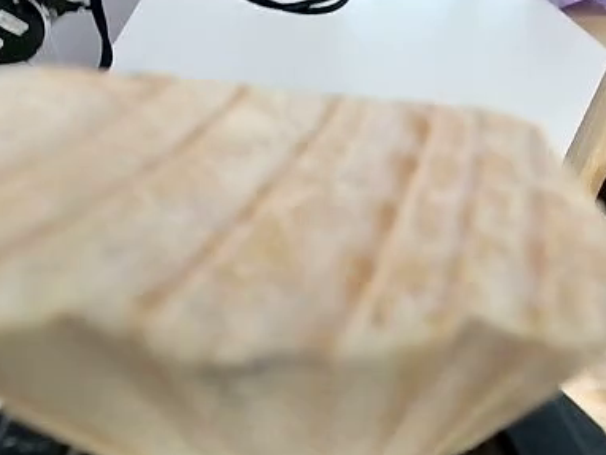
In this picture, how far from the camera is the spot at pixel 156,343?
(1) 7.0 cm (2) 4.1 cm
(2) 4.1 cm
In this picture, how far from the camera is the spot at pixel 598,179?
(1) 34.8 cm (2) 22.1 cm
(2) 22.1 cm
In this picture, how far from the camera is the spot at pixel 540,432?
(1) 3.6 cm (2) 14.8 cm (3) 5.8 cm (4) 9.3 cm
(3) 5.8 cm
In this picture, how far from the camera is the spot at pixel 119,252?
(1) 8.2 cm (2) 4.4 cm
(2) 4.4 cm
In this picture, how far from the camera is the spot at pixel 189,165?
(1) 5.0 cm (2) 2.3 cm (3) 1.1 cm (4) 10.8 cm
(1) 5.0 cm
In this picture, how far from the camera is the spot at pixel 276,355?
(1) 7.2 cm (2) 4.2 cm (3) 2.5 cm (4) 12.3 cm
(2) 4.2 cm
